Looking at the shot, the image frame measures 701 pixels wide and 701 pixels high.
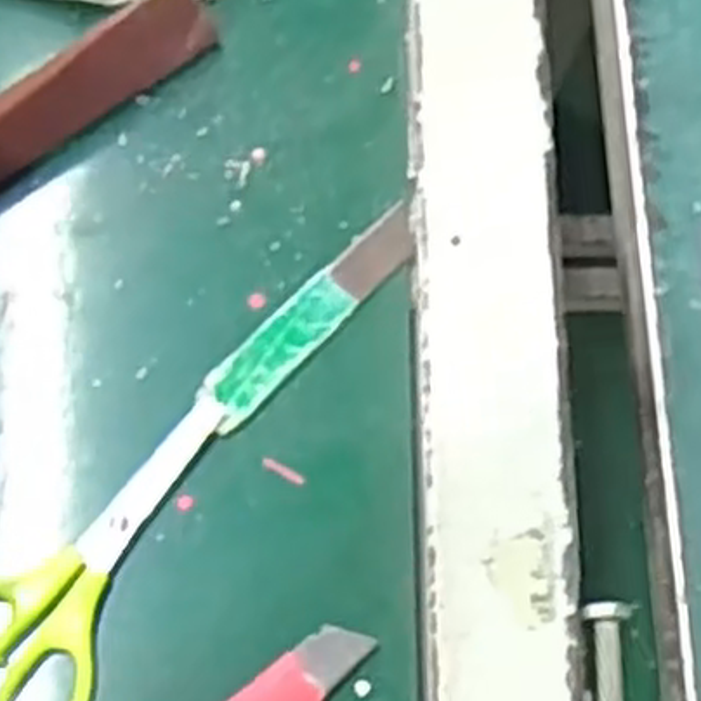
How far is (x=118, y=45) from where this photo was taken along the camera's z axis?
449 millimetres

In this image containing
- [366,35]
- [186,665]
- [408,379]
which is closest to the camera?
[186,665]

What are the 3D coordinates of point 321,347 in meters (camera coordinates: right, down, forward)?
(-0.010, -0.001, 0.439)

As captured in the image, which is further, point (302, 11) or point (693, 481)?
point (302, 11)

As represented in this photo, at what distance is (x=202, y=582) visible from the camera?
0.407 meters

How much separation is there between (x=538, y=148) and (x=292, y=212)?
0.300ft

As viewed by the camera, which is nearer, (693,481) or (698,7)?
(693,481)

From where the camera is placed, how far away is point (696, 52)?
50.5cm

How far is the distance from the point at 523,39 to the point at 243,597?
23.1cm

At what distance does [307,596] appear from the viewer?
1.348 ft

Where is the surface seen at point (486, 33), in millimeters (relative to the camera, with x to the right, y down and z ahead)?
(50, -117, 483)

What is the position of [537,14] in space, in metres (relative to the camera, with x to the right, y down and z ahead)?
(0.069, -0.124, 0.486)

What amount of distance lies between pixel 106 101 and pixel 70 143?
21 mm

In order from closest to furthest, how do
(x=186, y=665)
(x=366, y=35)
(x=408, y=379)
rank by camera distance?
(x=186, y=665) → (x=408, y=379) → (x=366, y=35)

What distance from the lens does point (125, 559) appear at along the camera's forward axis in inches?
15.91

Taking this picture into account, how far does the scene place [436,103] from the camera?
474mm

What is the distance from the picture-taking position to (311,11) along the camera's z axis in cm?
48.8

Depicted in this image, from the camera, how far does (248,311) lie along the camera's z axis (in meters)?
0.443

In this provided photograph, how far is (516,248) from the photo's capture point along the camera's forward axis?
0.450 meters

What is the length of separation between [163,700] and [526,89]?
0.836 feet

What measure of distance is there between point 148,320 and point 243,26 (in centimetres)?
12.2

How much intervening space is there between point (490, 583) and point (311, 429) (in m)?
0.079
